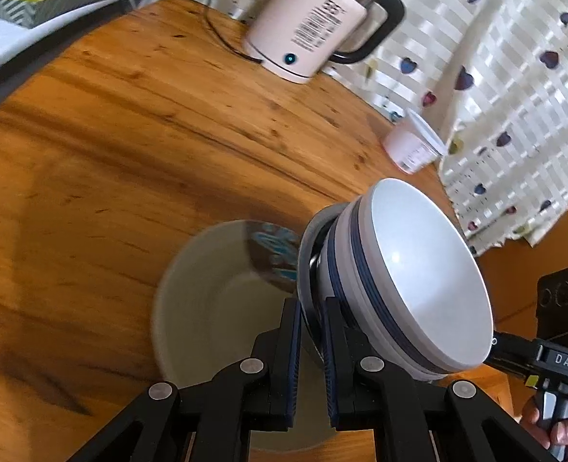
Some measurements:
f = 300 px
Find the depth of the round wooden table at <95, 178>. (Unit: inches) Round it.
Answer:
7
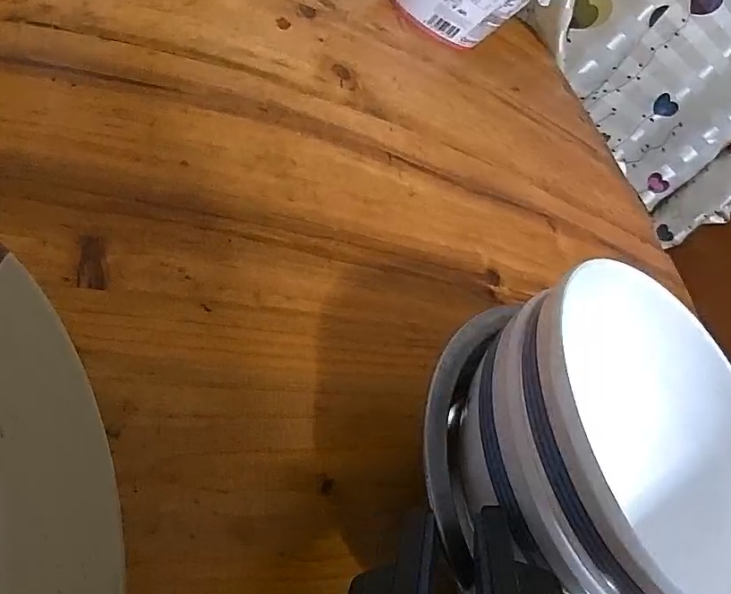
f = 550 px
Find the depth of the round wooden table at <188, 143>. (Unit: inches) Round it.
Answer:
8
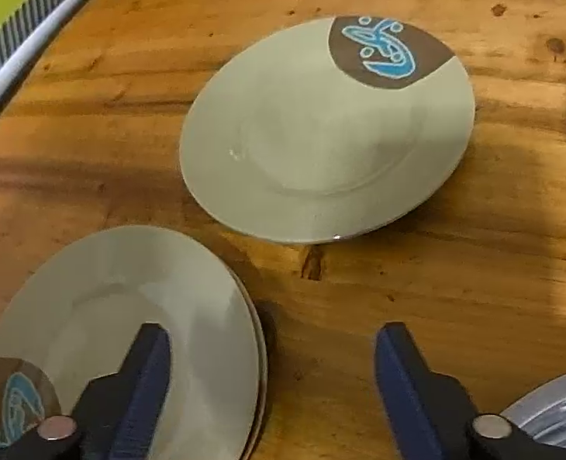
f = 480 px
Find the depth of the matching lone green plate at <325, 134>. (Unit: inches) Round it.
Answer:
9
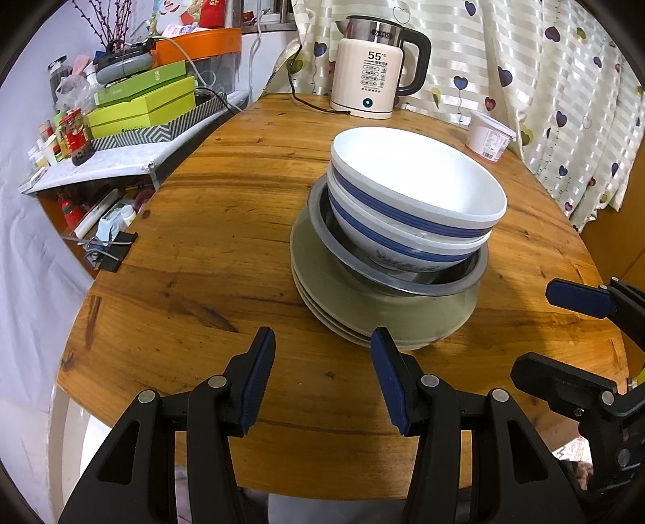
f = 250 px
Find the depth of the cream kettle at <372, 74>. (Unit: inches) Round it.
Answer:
15
